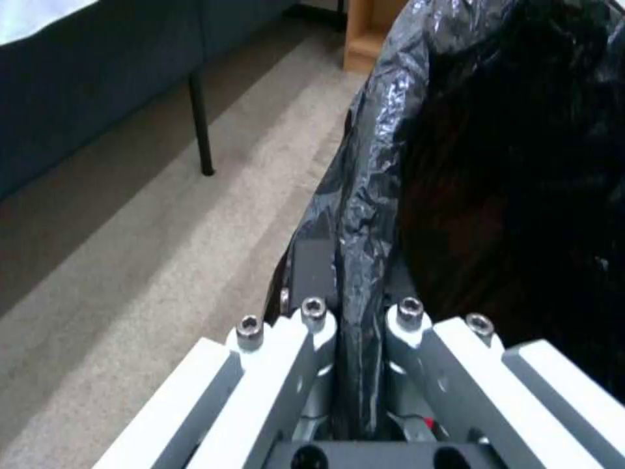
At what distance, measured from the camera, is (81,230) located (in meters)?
0.592

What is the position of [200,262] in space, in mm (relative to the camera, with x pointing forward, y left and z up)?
(571, 197, -40)

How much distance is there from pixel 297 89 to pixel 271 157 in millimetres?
309

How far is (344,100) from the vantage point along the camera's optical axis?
3.219 ft

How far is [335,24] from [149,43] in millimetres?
1090

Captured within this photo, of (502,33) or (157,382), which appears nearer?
(502,33)

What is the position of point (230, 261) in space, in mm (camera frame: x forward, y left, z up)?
(577, 146, -38)

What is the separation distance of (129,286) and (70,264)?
11.5 centimetres

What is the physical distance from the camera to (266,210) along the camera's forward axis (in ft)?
2.172

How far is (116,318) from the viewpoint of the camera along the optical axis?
1.617 ft

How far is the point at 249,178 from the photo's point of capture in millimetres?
723

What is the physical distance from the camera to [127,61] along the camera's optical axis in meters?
0.439

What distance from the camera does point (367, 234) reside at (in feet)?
0.346

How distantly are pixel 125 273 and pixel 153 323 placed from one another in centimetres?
10.3

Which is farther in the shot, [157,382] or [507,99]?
[157,382]

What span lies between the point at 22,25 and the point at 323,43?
112.0 cm

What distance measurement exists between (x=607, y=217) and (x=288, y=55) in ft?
3.669

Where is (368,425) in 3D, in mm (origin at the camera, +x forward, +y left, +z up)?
(88, -16, -40)

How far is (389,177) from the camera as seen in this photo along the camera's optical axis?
0.111m

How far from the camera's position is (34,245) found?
56.3 cm

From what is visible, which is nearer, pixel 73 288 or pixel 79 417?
pixel 79 417

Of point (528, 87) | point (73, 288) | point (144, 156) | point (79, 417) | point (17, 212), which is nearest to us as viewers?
point (528, 87)

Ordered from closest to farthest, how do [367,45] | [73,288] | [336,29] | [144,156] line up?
[73,288] → [144,156] → [367,45] → [336,29]
